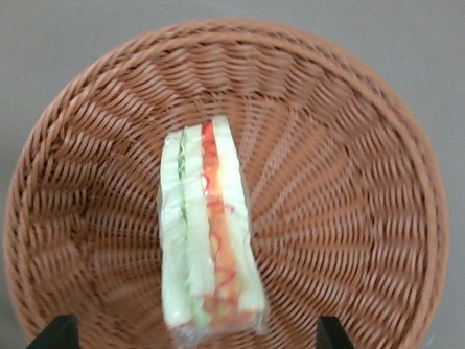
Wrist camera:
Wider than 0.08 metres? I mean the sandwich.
no
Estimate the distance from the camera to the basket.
about 0.285 metres
